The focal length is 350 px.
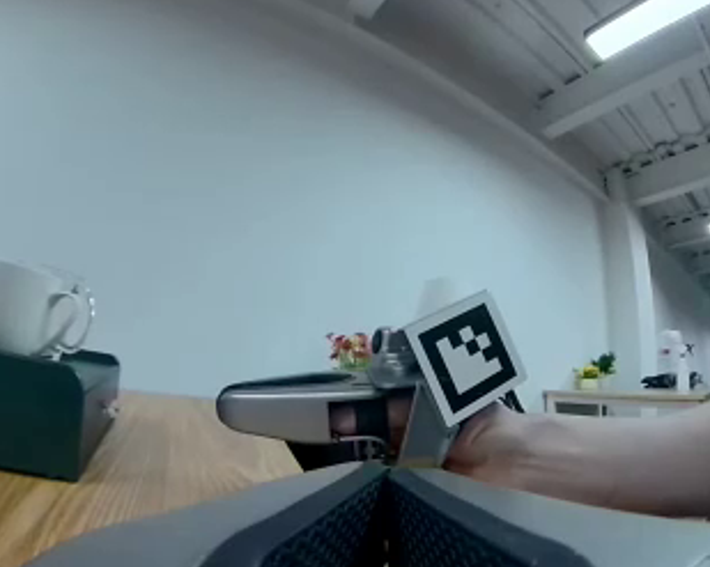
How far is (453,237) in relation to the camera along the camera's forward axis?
5.831 feet

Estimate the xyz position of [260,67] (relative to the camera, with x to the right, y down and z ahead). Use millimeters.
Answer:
(-423, -955, 1366)

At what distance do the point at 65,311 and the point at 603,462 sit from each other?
510mm

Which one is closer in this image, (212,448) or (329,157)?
(212,448)

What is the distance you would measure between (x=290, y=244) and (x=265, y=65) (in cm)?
83.7

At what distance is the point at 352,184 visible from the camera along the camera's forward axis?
1511mm

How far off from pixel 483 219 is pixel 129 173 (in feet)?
5.778

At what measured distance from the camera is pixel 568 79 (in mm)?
2110

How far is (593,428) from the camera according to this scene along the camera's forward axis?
7.79 inches

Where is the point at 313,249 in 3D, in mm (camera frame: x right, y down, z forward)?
(-167, -139, 1382)

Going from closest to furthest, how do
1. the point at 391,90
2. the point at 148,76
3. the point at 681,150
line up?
the point at 148,76, the point at 391,90, the point at 681,150

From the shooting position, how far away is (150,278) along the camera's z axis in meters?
1.077

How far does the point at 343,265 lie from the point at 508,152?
1572mm

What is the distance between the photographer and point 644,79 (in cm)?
166.7

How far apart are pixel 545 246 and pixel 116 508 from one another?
258.9 cm

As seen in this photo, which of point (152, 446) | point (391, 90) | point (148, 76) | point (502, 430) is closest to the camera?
point (502, 430)

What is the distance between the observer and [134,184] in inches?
42.56

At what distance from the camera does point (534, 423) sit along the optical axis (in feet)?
0.670

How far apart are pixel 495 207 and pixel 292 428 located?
81.95 inches

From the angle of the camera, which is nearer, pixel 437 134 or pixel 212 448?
pixel 212 448

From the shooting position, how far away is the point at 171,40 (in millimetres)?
1182

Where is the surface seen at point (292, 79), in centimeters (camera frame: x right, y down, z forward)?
(-28.8, -93.2, 143.5)

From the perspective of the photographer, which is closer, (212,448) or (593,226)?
(212,448)
